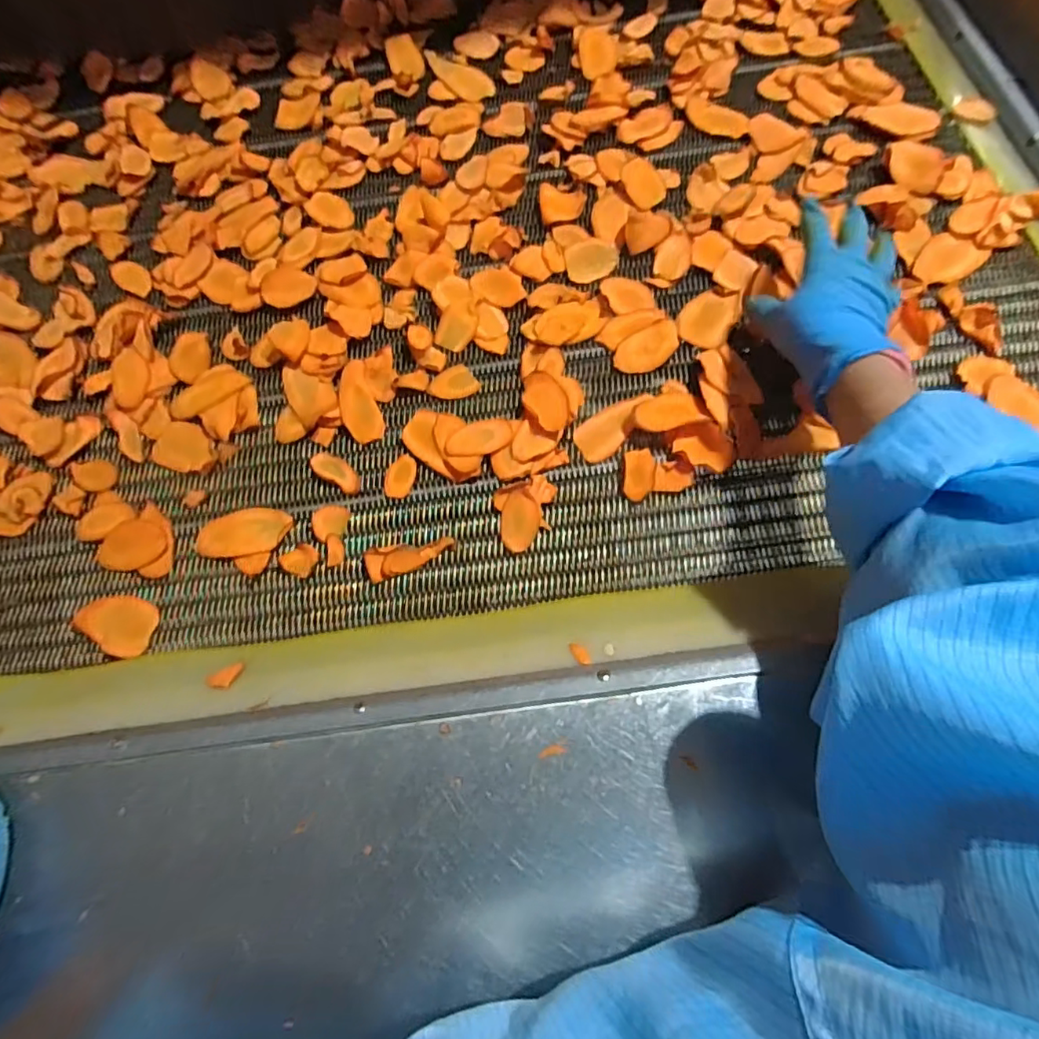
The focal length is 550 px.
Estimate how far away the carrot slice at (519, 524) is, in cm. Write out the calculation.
Endpoints: (521, 487), (521, 553)
Physical size ≈ 5.4 cm
Size in pixels = 553 − 487 = 66 px
Depth = focal length × physical size / size in pixels = 550 × 5.4 / 66 = 45.0 cm
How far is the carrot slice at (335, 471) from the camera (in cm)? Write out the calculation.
Endpoints: (311, 457), (360, 488)
Physical size ≈ 5.0 cm
Size in pixels = √((360 − 311)² + (488 − 457)²) = 58 px
Depth = focal length × physical size / size in pixels = 550 × 5.0 / 58 = 47.4 cm
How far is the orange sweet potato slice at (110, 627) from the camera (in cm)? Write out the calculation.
Endpoints: (72, 621), (159, 621)
Physical size ≈ 7.0 cm
Size in pixels = 159 − 72 = 87 px
Depth = focal length × physical size / size in pixels = 550 × 7.0 / 87 = 44.3 cm
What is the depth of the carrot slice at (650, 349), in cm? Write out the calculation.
Endpoints: (613, 366), (677, 334)
Physical size ≈ 6.3 cm
Size in pixels = √((677 − 613)² + (366 − 334)²) = 72 px
Depth = focal length × physical size / size in pixels = 550 × 6.3 / 72 = 48.1 cm
